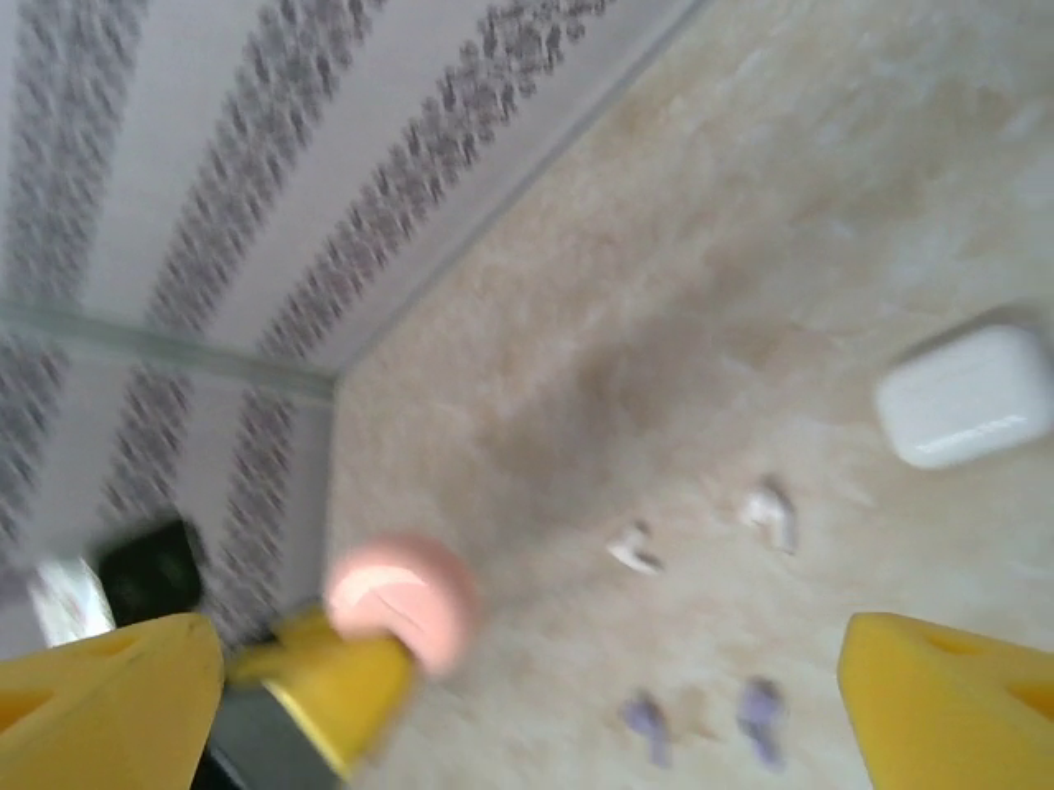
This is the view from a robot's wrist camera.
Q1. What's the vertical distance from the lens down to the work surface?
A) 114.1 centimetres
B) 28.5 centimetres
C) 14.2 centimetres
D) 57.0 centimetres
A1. B

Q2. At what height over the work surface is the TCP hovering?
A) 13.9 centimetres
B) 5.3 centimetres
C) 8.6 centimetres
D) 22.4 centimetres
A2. D

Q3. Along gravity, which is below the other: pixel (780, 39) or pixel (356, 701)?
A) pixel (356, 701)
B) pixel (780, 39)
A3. B

